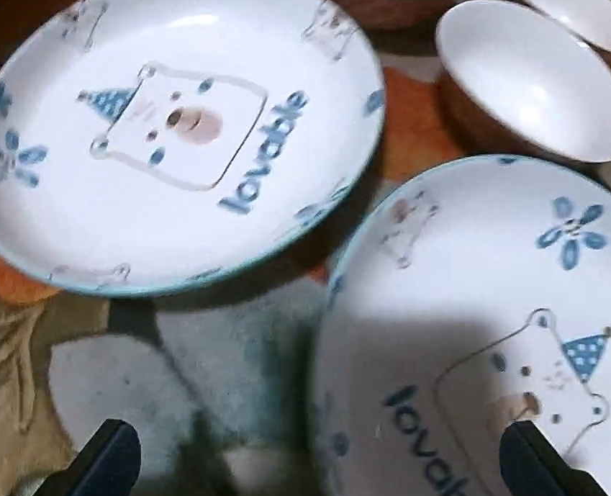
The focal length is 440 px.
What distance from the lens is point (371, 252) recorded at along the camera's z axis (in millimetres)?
154

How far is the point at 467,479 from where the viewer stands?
0.143m

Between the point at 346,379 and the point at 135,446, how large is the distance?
7.4 cm

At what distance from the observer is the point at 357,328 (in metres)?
0.151

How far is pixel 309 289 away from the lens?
17.7 cm

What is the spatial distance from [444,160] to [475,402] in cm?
11.6

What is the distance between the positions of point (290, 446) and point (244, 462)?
0.060ft

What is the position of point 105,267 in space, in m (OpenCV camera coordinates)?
(-0.077, 0.006, 0.159)

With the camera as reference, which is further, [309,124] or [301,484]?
[309,124]

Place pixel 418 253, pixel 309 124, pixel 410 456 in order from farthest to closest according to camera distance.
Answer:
pixel 309 124 → pixel 418 253 → pixel 410 456

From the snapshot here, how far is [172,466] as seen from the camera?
0.473 ft

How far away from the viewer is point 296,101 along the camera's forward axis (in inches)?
7.94

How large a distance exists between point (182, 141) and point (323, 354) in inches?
4.68

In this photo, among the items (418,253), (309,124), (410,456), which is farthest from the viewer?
(309,124)

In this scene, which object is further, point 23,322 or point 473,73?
point 473,73

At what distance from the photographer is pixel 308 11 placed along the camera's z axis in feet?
0.654

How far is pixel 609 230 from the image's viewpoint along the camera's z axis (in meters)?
0.169

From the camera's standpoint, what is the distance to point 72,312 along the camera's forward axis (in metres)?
0.166

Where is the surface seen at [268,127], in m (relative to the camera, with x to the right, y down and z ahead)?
(-0.017, -0.055, 0.197)

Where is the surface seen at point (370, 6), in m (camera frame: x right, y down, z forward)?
(0.032, -0.126, 0.205)

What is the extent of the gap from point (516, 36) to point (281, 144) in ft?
0.474

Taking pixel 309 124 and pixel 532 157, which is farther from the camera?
pixel 309 124

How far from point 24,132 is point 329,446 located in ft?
0.653
